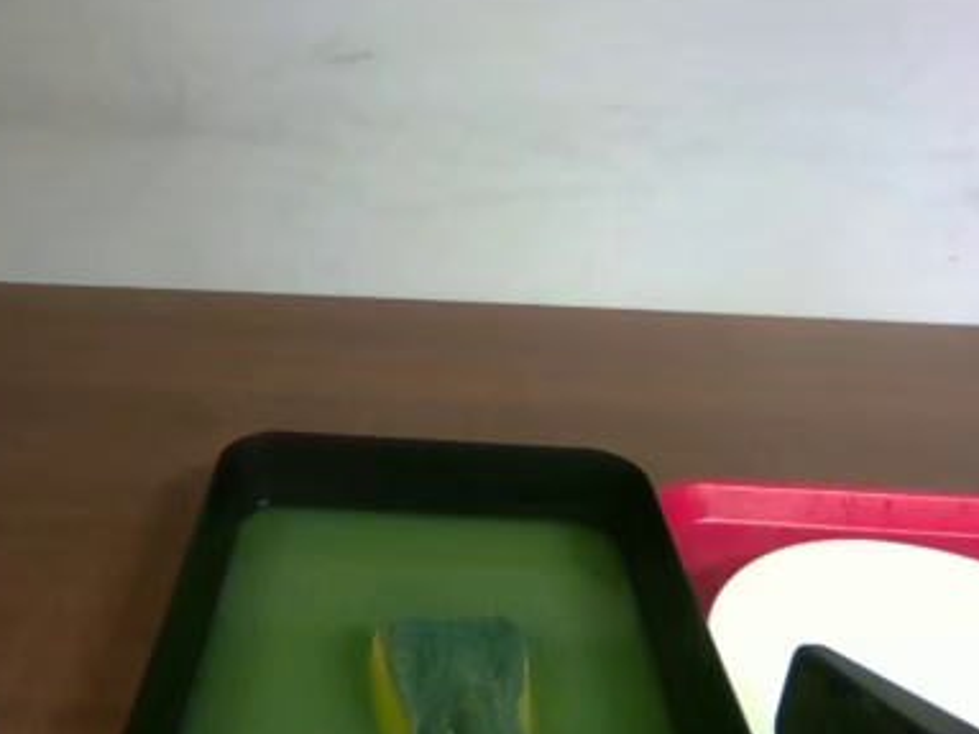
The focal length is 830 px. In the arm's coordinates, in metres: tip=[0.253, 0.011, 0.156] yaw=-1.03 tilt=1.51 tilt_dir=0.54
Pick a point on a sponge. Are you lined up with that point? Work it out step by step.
Sponge: pixel (458, 725)
Spot straight below the gripper: below the picture
Error right in the picture: about 0.031 m
Error up in the picture: about 0.110 m
Picture right, in the arm's axes = (cos(yaw), sin(yaw)) = (cos(-1.03), sin(-1.03)) = (0.515, -0.857)
Picture up, in the arm's axes = (-sin(yaw), cos(yaw)) = (0.857, 0.515)
Move = error right * picture right + error up * picture up = 0.031 * (0.515, -0.857) + 0.110 * (0.857, 0.515) = (0.110, 0.030) m
New position = tip + move = (0.253, 0.011) + (0.110, 0.030) = (0.363, 0.041) m
Length of the move = sqrt(0.110^2 + 0.030^2) = 0.114 m
Lined up (within 0.02 m)? 0.114 >= 0.02, so no
